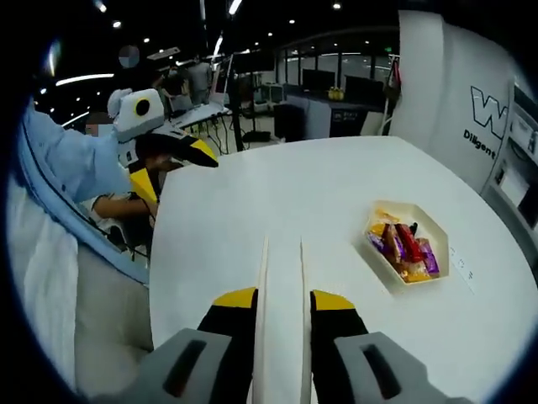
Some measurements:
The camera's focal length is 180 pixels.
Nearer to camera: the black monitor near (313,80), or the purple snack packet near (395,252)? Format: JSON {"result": "purple snack packet"}
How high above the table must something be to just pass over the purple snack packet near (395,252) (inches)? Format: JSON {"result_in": 2.1}
